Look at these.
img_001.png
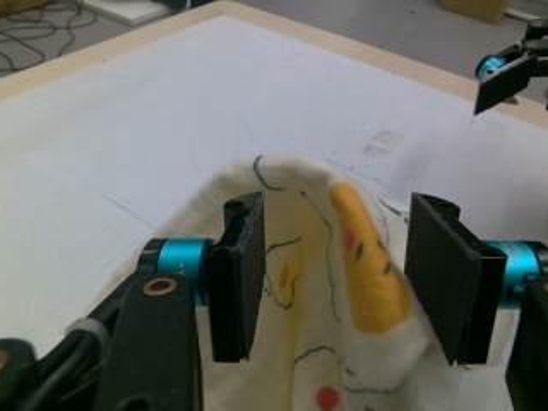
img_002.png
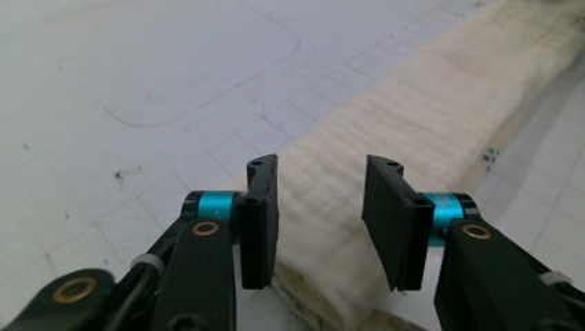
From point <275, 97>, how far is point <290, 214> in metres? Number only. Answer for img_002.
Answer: 0.098
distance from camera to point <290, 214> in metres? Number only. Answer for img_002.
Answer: 0.112
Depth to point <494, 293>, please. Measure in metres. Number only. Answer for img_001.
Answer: 0.066
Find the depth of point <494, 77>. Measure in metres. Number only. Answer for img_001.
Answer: 0.212
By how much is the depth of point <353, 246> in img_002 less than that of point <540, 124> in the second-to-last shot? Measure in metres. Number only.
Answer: 0.285
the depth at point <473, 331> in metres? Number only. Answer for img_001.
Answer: 0.068
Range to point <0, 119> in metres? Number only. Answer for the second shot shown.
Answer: 0.167
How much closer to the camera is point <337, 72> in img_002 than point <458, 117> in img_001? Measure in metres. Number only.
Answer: 0.170
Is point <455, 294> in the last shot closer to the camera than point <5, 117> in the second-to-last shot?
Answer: Yes.
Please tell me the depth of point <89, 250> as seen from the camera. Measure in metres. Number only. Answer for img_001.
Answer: 0.235
